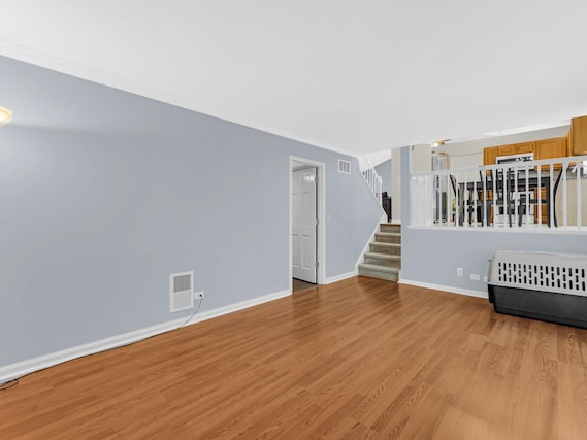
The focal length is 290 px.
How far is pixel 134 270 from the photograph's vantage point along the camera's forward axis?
2732 millimetres

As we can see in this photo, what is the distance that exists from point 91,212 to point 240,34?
6.32 ft

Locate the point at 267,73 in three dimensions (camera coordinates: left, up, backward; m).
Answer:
(0.23, 1.29, -2.50)

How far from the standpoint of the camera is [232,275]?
3.55m

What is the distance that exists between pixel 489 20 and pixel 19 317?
12.7 ft

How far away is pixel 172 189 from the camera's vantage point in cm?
301

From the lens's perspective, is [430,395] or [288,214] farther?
[288,214]

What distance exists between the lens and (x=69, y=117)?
93.6 inches

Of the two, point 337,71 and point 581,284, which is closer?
point 337,71

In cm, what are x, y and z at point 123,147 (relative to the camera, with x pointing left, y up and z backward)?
(159, 68, -267)

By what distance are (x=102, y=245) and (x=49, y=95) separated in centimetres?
128

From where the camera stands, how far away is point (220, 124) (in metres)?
3.44

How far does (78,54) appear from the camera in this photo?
7.27 feet

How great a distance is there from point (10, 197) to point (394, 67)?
124 inches

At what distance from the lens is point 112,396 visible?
1.90 m

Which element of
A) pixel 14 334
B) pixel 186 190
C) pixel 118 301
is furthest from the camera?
pixel 186 190

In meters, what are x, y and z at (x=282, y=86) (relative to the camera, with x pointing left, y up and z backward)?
(0.11, 1.29, -2.74)

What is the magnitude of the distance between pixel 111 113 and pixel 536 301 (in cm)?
486

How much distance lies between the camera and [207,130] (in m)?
3.31

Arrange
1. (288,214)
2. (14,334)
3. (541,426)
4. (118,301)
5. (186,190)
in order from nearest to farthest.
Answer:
1. (541,426)
2. (14,334)
3. (118,301)
4. (186,190)
5. (288,214)

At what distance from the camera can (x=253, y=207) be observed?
3.81 m

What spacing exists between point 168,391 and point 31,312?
126 cm

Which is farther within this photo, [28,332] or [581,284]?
[581,284]
